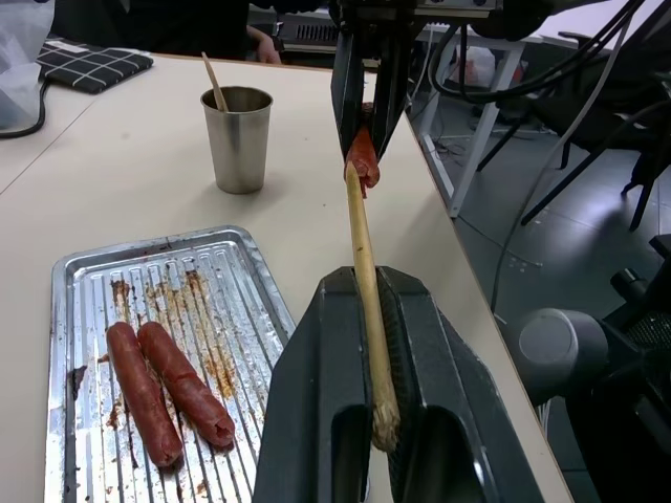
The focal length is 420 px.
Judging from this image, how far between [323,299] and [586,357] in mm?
434

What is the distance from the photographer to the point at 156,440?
20.0 cm

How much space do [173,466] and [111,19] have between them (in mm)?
961

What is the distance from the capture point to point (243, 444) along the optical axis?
0.701 feet

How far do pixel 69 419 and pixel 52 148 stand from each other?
13.58 inches

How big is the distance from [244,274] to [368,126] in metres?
0.164

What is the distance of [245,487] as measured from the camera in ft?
0.646

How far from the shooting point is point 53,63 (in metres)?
0.591

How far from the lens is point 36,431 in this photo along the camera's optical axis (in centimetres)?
21.2

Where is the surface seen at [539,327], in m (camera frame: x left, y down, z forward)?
(-0.230, 0.084, 0.454)

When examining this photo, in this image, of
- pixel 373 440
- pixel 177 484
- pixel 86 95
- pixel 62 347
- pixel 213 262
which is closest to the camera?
pixel 373 440

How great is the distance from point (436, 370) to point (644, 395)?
421 mm

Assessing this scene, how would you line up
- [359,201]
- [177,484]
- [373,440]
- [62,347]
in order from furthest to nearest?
[62,347] → [177,484] → [359,201] → [373,440]

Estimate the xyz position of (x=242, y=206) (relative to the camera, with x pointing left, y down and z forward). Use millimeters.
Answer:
(84, -43, 390)

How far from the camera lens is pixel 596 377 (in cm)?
41.6

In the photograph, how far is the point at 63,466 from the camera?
0.197 meters

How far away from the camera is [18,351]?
24.5 cm

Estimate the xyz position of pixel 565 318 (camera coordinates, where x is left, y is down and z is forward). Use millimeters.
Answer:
(-251, 71, 439)

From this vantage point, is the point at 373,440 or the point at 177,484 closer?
the point at 373,440

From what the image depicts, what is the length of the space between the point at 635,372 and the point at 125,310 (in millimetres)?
436

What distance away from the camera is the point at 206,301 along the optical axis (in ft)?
0.935

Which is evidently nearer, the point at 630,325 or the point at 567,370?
the point at 567,370

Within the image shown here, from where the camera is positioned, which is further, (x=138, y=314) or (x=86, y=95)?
(x=86, y=95)
